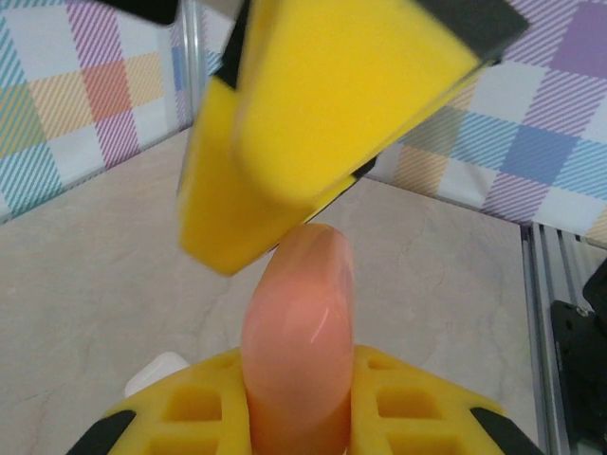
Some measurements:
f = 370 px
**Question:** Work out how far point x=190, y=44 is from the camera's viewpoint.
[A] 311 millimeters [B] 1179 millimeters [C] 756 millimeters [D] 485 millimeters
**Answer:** [C]

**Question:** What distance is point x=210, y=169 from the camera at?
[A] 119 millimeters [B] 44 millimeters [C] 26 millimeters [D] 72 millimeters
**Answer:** [D]

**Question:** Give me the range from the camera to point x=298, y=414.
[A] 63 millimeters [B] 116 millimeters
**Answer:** [A]

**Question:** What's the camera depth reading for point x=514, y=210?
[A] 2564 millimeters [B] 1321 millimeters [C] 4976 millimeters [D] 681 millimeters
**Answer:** [D]

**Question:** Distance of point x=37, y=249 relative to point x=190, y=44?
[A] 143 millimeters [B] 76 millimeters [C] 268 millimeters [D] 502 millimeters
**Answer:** [D]

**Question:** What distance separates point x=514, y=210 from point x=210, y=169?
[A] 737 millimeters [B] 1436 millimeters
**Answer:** [A]

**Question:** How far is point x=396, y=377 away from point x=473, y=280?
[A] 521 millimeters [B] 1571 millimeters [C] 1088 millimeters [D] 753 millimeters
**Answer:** [A]

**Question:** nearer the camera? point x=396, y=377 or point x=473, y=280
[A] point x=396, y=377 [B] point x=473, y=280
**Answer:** [A]

